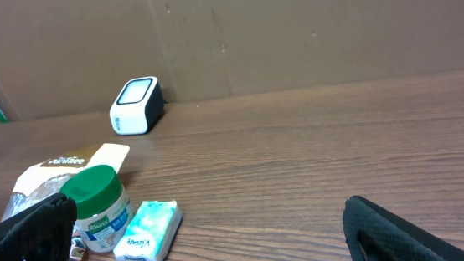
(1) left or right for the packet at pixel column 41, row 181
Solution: left
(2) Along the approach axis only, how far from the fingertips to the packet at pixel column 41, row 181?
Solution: 21.6 centimeters
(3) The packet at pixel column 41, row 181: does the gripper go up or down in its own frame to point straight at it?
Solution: down
